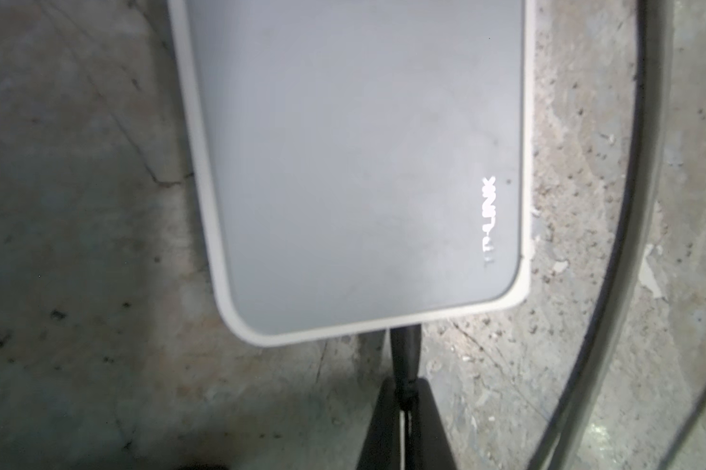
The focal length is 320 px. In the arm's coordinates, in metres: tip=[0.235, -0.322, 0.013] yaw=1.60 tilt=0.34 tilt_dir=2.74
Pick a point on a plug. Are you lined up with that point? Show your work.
Plug: at (405, 344)
Where the gripper would land: (394, 378)
Offset right in the picture: about 0.001 m
Offset up in the picture: about 0.016 m
Picture right, in the arm's axes = (cos(yaw), sin(yaw)) = (cos(1.60), sin(1.60)) = (-0.029, 1.000)
Picture up, in the arm's axes = (-sin(yaw), cos(yaw)) = (-1.000, -0.029)
Move = offset right * picture right + offset up * picture up = 0.001 * (-0.029, 1.000) + 0.016 * (-1.000, -0.029) = (-0.016, 0.001) m
Target = tip + move = (0.235, -0.322) + (-0.016, 0.001) = (0.219, -0.321) m
Distance to move = sqrt((-0.016)^2 + 0.001^2) = 0.016 m
Lined up (within 0.02 m)? 0.016 < 0.02, so yes
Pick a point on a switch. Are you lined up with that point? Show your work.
Switch: at (355, 127)
Where the gripper would land: (394, 378)
Offset right in the picture: about -0.011 m
Offset up in the picture: about 0.070 m
Picture right, in the arm's axes = (cos(yaw), sin(yaw)) = (cos(1.60), sin(1.60)) = (-0.029, 1.000)
Picture up, in the arm's axes = (-sin(yaw), cos(yaw)) = (-1.000, -0.029)
Move = offset right * picture right + offset up * picture up = -0.011 * (-0.029, 1.000) + 0.070 * (-1.000, -0.029) = (-0.070, -0.013) m
Target = tip + move = (0.235, -0.322) + (-0.070, -0.013) = (0.165, -0.335) m
Distance to move = sqrt((-0.070)^2 + (-0.013)^2) = 0.071 m
Lined up (within 0.02 m)? 0.071 >= 0.02, so no
